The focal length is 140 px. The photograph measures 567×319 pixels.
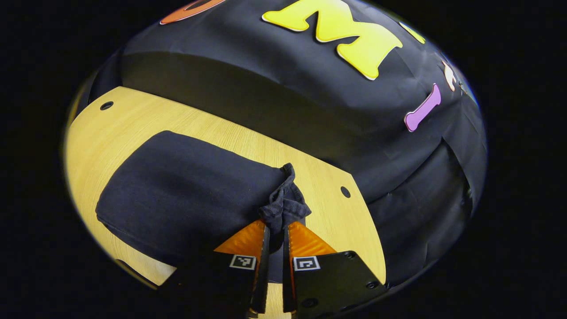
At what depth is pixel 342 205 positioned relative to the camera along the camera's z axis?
0.389 m

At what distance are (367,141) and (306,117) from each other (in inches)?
10.13

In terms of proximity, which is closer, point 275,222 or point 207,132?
point 275,222

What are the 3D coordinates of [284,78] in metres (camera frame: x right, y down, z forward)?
(0.003, -0.209, 0.262)

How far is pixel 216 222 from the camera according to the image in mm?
140

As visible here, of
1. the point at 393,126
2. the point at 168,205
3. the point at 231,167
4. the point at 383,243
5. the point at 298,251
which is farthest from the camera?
the point at 383,243

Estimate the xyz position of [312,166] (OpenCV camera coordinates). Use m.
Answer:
(0.094, 0.018, 0.446)

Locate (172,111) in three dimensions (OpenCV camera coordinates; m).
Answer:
(-0.295, -0.153, 0.270)

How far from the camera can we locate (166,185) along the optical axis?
13.5 centimetres

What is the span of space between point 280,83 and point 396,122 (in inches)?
16.53

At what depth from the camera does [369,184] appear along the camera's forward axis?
0.640 metres

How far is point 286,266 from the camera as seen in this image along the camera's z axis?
0.066 m

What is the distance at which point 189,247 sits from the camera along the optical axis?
100mm

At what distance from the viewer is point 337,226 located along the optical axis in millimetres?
311

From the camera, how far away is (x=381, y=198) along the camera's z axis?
701mm

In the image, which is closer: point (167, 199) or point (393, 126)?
point (167, 199)

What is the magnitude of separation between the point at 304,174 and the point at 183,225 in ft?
1.072

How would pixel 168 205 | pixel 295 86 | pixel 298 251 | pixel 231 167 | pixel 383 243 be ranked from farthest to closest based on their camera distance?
pixel 383 243
pixel 295 86
pixel 231 167
pixel 168 205
pixel 298 251

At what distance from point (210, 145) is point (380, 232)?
0.957 metres

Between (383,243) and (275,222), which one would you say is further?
(383,243)

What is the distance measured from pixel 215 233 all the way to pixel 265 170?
15.1cm

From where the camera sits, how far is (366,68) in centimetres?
23.6

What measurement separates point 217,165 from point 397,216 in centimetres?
90.9
